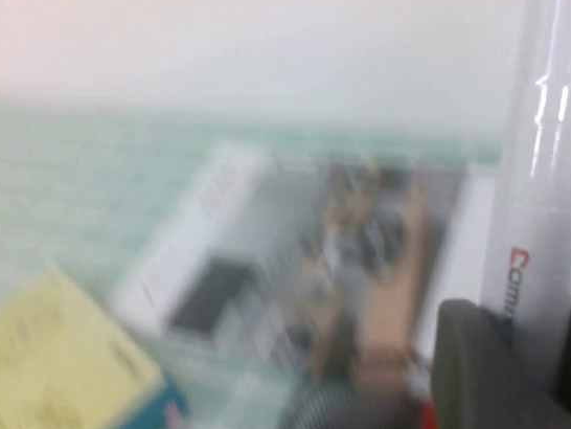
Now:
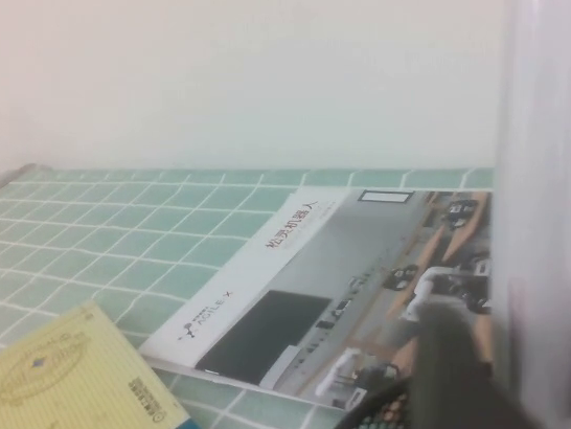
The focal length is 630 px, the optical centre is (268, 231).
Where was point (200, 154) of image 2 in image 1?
[132, 109]
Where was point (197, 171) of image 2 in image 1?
[128, 123]
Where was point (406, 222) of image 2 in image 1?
[320, 194]
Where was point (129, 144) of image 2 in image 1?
[59, 94]
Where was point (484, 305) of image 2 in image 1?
[378, 274]
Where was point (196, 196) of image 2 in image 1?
[131, 152]
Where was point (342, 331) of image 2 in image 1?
[272, 294]
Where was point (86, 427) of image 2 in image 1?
[79, 384]
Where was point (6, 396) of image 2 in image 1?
[1, 357]
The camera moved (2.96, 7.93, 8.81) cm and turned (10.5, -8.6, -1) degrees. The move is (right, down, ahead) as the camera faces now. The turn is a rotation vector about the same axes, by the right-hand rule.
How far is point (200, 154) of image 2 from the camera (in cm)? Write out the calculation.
Match in image 1: (132, 109)
Lens distortion: small
Without the rotation = (132, 109) rotated by (-10.5, 8.6, 1) degrees = (231, 226)
Disparity in y = 226 − 154 = 72 px
Pixels from centre = 226 − 231 = -5 px
Depth = (focal length × move down − pixels from centre × move ahead) / disparity = (630 × 7.93 − (-5) × 8.81) / 72 = (4995.9 − (-44.05)) / 72 = 5039.95 / 72 = 70.0 cm
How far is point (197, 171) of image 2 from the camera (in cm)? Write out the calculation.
Match in image 1: (128, 123)
Lens distortion: small
Without the rotation = (128, 123) rotated by (-10.5, 8.6, 1) degrees = (227, 239)
Disparity in y = 239 − 171 = 68 px
Pixels from centre = 239 − 231 = 8 px
Depth = (focal length × move down − pixels from centre × move ahead) / disparity = (630 × 7.93 − 8 × 8.81) / 68 = (4995.9 − 70.48) / 68 = 4925.42 / 68 = 72.4 cm
